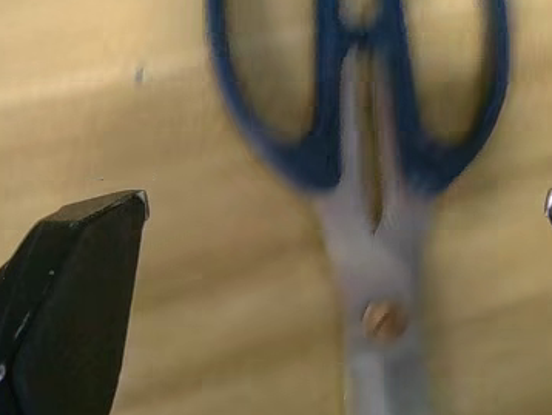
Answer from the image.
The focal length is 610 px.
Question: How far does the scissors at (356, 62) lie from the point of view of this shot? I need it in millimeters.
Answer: 158 mm or so.

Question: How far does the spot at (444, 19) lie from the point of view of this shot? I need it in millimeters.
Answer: 162 mm or so.

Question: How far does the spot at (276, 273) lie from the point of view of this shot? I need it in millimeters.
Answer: 150 mm or so.

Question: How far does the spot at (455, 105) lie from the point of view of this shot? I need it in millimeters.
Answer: 159 mm or so.

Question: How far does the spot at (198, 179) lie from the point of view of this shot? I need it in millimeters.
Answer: 153 mm or so.

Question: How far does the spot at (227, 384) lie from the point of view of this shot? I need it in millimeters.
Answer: 143 mm or so.

